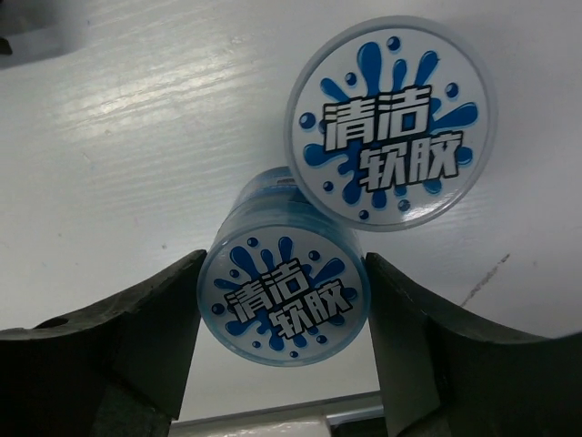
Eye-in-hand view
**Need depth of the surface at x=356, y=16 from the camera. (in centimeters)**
15.7 centimetres

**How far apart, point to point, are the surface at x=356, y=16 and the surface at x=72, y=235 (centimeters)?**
19.0 centimetres

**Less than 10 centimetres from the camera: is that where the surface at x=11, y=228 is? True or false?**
False

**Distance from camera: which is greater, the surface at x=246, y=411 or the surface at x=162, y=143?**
The surface at x=246, y=411

